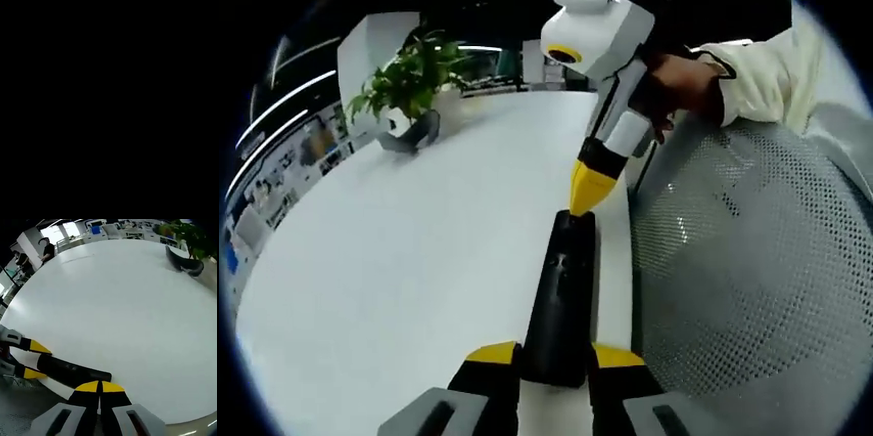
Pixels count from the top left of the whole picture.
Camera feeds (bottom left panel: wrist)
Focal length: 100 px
Prompt: I'm wondering how far point (99, 293) is from the remote at (72, 371). Tell me briefly.
Response: Straight-line distance, the remote at (72, 371) to point (99, 293): 18 cm.

Prompt: distance camera the remote at (72, 371)
Answer in a sentence.
Response: In camera coordinates, the remote at (72, 371) has a depth of 13 cm.

Prompt: How far away from the viewer does the table at (125, 300) sit? Answer in a sentence.
Response: The distance from the camera to the table at (125, 300) is 19 cm.

Prompt: How far into the scene is point (72, 368), counting from the camera? Answer in a sentence.
Response: The camera depth at point (72, 368) is 13 cm.

